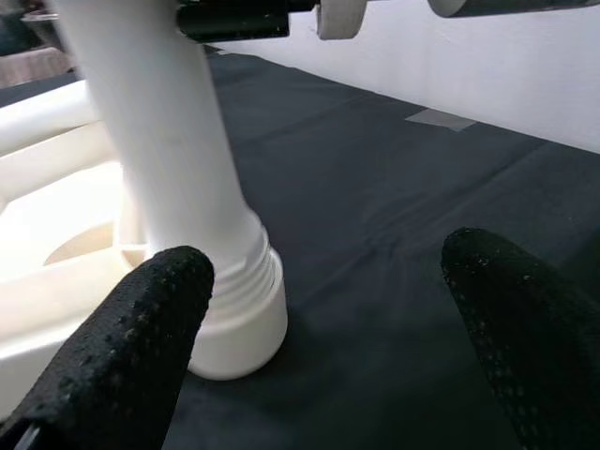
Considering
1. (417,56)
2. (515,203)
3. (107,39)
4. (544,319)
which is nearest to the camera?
(544,319)

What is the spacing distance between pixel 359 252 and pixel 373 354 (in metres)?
0.080

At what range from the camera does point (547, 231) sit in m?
0.262

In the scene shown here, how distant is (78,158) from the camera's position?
14.49 inches

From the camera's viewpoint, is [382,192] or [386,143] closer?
[382,192]

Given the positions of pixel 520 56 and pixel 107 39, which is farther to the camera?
pixel 520 56

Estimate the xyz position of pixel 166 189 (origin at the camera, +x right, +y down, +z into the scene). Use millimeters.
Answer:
(-50, -11, 148)

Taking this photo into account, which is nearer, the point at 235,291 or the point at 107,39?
the point at 107,39

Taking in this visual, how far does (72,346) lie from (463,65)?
45.8cm

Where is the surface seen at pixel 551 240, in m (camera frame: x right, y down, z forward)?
(0.172, 0.015, 0.254)

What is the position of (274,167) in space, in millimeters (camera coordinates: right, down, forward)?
(-22, -50, 367)

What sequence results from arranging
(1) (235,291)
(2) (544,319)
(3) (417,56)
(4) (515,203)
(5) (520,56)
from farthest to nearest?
1. (3) (417,56)
2. (5) (520,56)
3. (4) (515,203)
4. (1) (235,291)
5. (2) (544,319)

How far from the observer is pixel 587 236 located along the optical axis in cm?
25.5

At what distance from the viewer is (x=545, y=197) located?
29.2cm

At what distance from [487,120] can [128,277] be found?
1.422 ft

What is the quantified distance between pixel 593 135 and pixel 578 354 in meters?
0.375

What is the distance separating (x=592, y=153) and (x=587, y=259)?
14.7cm

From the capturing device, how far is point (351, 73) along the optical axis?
21.87 inches

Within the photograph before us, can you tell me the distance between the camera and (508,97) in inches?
15.39

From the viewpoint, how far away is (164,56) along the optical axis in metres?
0.126

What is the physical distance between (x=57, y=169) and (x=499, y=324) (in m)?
0.390

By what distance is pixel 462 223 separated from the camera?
0.274 metres

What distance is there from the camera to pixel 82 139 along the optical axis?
0.374 m
